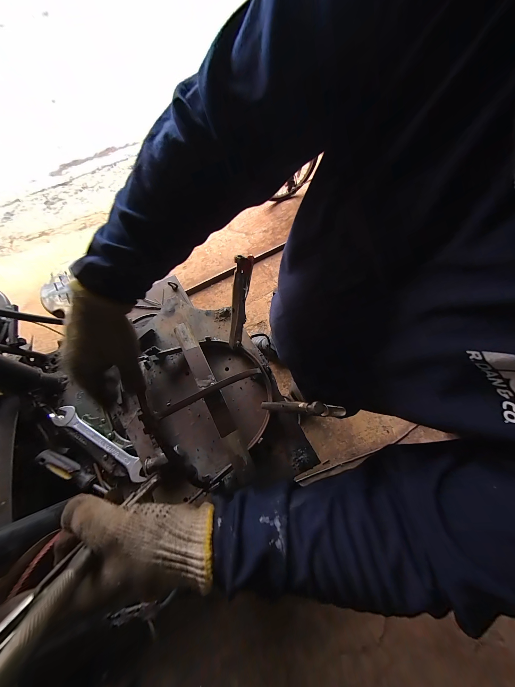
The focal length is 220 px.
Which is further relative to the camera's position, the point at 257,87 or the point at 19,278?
the point at 19,278

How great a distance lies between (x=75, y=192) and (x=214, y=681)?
3326 mm

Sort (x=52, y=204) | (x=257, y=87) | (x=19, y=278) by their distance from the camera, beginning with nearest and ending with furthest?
(x=257, y=87) < (x=19, y=278) < (x=52, y=204)

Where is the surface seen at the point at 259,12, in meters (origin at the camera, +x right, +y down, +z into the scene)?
(0.001, -0.236, 0.160)

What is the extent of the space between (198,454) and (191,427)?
48mm

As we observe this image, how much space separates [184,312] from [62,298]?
0.85 metres

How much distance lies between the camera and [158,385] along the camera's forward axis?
1.420ft

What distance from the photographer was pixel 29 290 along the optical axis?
1.65 meters

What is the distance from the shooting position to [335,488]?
233 millimetres

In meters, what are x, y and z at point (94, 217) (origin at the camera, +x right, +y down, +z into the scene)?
(-1.387, -1.066, 1.898)

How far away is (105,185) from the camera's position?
202.8 centimetres

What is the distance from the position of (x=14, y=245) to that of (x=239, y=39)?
265.7 cm

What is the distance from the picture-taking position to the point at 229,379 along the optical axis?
1.102 ft

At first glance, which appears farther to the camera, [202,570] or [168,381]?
[168,381]

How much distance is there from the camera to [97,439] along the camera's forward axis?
411 mm

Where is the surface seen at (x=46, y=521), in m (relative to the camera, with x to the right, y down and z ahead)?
(-0.283, 0.238, 0.299)

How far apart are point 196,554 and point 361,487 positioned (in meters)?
0.16

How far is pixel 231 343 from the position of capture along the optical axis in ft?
1.31

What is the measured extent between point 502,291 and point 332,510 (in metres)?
0.22

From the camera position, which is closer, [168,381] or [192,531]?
[192,531]

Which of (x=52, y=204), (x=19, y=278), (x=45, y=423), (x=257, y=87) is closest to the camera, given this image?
(x=257, y=87)

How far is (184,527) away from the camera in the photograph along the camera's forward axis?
0.20 meters

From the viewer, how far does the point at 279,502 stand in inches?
8.86
